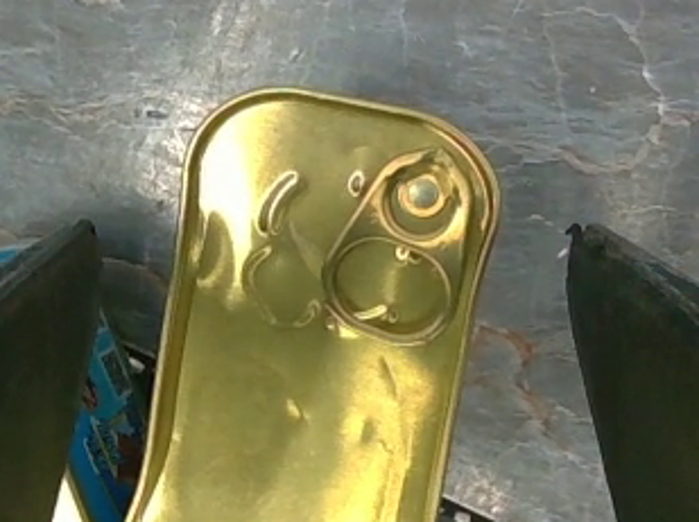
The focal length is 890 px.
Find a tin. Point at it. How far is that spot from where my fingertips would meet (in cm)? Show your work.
Where the fingertips would meet: pixel (330, 256), depth ≈ 14.9 cm
Tin: pixel (338, 220), depth ≈ 15.3 cm
Ahead = object depth − fingertip depth = 15.3 − 14.9 = 0.4 cm
Right of the fingertips ≈ 0.1 cm
Down from the fingertips ≈ -0.6 cm
Total distance = √(ahead² + right² + down²) = √(0.4² + 0.1² + (-0.6)²) = 0.7 cm
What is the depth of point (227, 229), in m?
0.15
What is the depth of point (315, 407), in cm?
15.5
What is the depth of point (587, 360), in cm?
14.0
